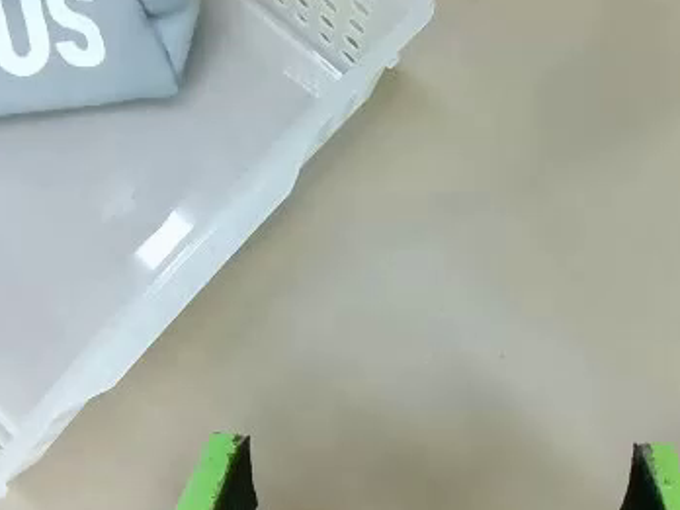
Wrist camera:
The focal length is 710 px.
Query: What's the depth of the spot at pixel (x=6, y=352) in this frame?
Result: About 24.8 centimeters
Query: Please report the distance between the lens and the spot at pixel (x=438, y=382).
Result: About 25.4 centimeters
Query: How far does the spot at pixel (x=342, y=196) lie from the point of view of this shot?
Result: About 26.2 centimeters
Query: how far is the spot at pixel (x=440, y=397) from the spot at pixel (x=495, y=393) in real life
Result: About 2.1 centimeters
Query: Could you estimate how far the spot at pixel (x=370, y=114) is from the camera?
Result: About 26.7 centimeters
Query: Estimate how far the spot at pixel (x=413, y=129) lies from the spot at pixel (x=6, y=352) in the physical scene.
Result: About 17.7 centimeters
